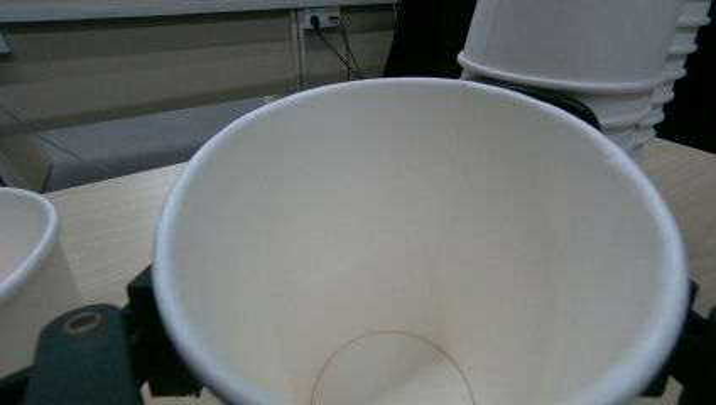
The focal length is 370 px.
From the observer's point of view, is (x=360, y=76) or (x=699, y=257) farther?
(x=360, y=76)

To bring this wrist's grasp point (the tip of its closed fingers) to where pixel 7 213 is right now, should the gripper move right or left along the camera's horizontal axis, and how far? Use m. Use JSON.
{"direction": "left", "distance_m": 0.130}

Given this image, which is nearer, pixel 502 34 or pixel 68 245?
pixel 502 34

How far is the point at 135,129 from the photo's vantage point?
6.176 ft

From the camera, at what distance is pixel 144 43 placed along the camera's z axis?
1.30 meters

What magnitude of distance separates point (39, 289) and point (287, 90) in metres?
1.64

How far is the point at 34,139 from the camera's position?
1575mm

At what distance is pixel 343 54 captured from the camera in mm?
1647

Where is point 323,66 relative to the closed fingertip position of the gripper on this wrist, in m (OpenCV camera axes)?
(-0.166, -0.622, 1.534)

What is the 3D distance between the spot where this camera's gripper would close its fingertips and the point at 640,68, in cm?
11.8

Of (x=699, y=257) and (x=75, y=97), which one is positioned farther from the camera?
(x=75, y=97)

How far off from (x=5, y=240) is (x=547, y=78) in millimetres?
211

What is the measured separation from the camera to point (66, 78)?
4.088 ft

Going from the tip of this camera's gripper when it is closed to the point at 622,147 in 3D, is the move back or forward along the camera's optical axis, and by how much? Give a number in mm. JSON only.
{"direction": "forward", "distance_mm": 42}

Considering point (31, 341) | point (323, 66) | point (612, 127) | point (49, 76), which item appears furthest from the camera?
point (323, 66)

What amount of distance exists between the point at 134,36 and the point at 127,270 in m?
1.36

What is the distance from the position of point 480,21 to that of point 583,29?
43 millimetres

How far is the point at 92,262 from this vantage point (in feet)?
0.82

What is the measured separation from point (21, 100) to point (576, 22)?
1.65 metres

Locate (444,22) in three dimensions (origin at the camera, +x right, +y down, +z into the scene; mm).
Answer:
(308, -641, 1295)

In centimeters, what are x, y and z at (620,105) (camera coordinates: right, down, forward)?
(10.4, -3.9, 14.3)

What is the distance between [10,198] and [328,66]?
1.66 m

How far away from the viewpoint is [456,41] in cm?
130.2

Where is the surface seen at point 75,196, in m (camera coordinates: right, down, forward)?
(-0.255, -0.006, 0.328)

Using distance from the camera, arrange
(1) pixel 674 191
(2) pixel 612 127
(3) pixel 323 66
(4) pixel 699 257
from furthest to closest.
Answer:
(3) pixel 323 66 > (1) pixel 674 191 > (4) pixel 699 257 > (2) pixel 612 127

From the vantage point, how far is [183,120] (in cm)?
186.0

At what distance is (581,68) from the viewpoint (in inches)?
5.46
